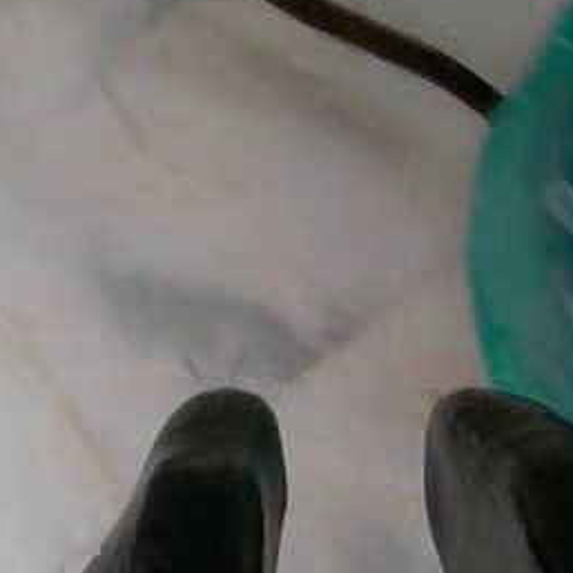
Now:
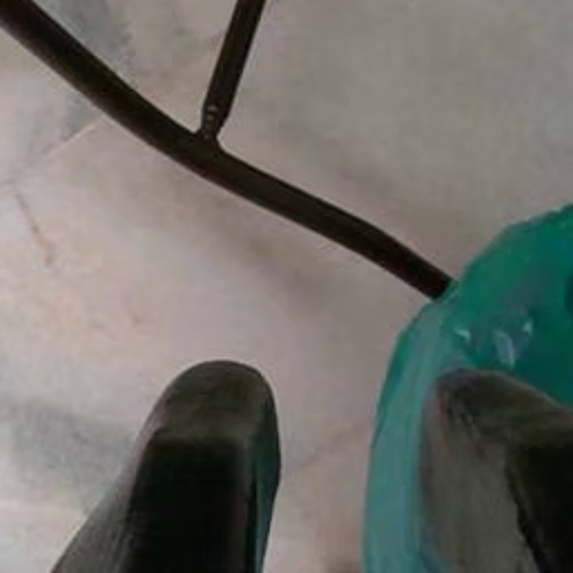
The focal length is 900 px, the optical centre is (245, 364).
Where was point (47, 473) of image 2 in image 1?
[150, 336]
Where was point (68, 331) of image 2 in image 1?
[160, 204]
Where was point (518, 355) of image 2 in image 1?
out of view
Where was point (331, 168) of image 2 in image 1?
hidden
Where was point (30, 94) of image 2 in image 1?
out of view
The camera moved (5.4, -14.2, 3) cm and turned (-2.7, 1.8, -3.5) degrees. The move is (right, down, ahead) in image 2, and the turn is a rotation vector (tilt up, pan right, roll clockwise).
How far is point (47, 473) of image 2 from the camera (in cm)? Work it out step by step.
Match in image 1: (150, 336)
Lens distortion: small
With the camera's turn undone = (150, 336) rotated by (2.7, -1.8, 3.5) degrees = (124, 287)
Disparity in y = 287 − 473 = -186 px
Pixels from centre = 287 − 364 = -77 px
Depth = (focal length × move down − pixels from centre × move ahead) / disparity = (900 × (-14.2) − (-77) × 3) / (-186) = (-12780 − (-231)) / (-186) = -12549 / (-186) = 67.5 cm
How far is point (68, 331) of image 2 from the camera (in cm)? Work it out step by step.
Match in image 1: (160, 204)
Lens distortion: small
With the camera's turn undone = (160, 204) rotated by (2.7, -1.8, 3.5) degrees = (142, 153)
Disparity in y = 153 − 331 = -178 px
Pixels from centre = 153 − 364 = -211 px
Depth = (focal length × move down − pixels from centre × move ahead) / disparity = (900 × (-14.2) − (-211) × 3) / (-178) = (-12780 − (-633)) / (-178) = -12147 / (-178) = 68.2 cm
